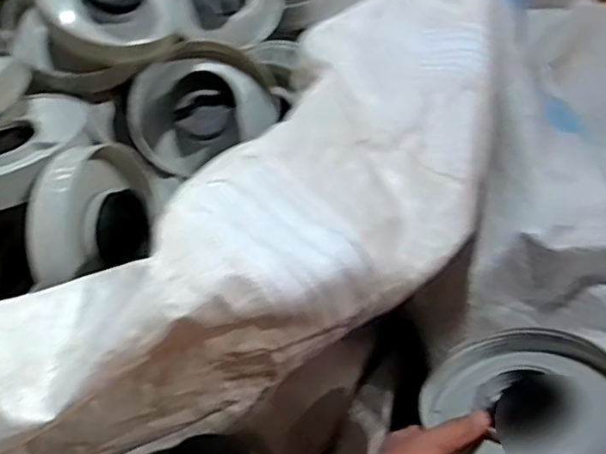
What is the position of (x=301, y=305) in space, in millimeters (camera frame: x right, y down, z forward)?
(-2, 52, 423)

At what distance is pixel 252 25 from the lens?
780 millimetres

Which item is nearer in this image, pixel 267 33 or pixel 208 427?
pixel 208 427

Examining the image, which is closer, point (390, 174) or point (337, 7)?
point (390, 174)

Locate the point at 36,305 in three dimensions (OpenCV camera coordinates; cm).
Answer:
(-18.2, 5.4, 41.5)

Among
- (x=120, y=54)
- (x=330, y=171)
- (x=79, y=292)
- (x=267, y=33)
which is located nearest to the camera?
(x=79, y=292)

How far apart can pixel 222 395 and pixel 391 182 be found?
22.8 centimetres

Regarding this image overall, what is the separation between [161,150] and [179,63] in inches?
4.04

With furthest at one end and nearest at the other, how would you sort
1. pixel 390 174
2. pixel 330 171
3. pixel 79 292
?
pixel 390 174 → pixel 330 171 → pixel 79 292

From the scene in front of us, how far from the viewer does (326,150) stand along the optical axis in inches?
20.12

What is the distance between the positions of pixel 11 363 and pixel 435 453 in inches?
12.55

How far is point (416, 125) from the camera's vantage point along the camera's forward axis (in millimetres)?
616

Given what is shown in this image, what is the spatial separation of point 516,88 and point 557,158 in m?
0.114

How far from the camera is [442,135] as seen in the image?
624 mm

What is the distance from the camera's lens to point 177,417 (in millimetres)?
509

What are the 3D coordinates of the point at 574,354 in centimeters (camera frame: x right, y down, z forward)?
(22.8, 10.8, 57.9)

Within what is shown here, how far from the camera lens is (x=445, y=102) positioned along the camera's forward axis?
65.9 centimetres

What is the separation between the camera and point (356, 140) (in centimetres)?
55.4

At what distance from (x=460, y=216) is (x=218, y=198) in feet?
0.767

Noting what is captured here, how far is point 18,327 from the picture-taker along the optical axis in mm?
397

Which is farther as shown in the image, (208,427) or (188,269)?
(208,427)

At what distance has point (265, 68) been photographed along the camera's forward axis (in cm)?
70.1

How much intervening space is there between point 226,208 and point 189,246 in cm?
4.4
